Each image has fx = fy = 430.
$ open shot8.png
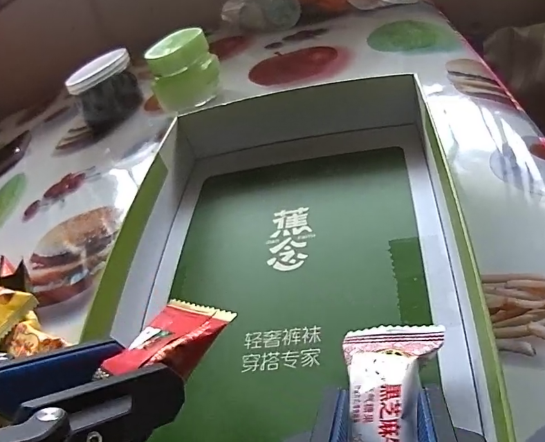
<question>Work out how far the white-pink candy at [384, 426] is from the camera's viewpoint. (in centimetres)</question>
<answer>10.5 cm.</answer>
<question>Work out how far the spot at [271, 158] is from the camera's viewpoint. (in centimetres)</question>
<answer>25.7 cm.</answer>
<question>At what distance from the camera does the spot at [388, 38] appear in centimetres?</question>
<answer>36.7 cm.</answer>
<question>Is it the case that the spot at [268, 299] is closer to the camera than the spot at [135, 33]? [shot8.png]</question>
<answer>Yes.</answer>
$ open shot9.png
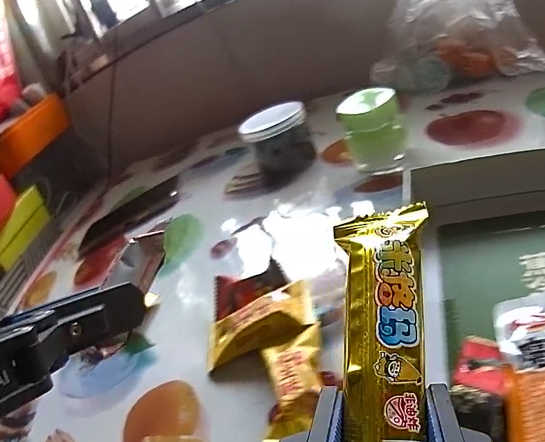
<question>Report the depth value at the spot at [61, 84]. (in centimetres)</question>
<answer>77.8 cm.</answer>
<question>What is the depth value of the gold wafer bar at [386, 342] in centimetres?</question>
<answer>11.2 cm.</answer>
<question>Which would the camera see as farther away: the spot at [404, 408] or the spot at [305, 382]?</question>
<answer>The spot at [305, 382].</answer>
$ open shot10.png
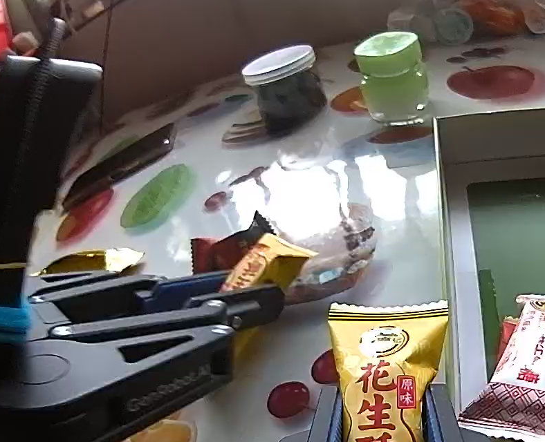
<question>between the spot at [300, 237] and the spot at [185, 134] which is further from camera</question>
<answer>The spot at [185, 134].</answer>
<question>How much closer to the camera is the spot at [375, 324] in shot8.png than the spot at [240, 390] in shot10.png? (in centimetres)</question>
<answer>3.8 cm.</answer>
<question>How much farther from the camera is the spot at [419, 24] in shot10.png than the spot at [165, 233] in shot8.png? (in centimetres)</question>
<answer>22.4 cm.</answer>
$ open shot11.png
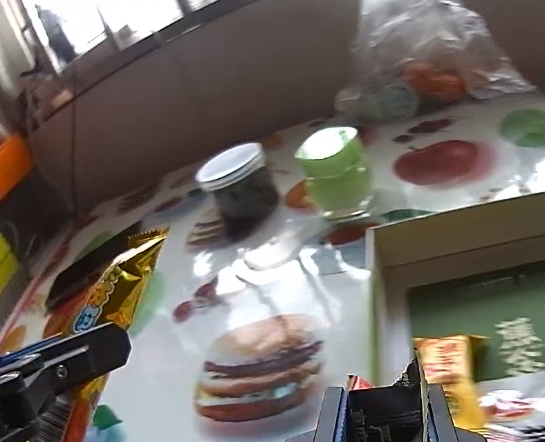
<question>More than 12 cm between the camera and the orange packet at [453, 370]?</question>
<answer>Yes.</answer>
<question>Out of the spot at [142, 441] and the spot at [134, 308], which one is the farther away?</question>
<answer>The spot at [142, 441].</answer>
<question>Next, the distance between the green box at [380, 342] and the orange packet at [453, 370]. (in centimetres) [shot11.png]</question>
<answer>5.2 cm.</answer>
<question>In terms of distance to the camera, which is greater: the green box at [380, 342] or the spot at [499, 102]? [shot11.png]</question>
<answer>The spot at [499, 102].</answer>
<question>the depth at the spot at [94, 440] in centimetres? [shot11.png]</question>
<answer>27.6 cm.</answer>
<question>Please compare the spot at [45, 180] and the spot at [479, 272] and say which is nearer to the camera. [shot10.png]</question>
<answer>The spot at [45, 180].</answer>
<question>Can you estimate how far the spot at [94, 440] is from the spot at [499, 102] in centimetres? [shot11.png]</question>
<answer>52.5 cm.</answer>
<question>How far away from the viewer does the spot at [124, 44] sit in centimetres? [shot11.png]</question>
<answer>65.2 cm.</answer>
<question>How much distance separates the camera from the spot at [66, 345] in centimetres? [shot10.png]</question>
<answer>11.3 cm.</answer>
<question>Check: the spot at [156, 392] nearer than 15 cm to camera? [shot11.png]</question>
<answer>No.</answer>
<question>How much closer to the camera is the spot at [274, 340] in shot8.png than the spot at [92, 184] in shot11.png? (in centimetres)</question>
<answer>57.6 cm.</answer>
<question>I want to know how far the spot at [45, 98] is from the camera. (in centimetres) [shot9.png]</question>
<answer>73.8 cm.</answer>
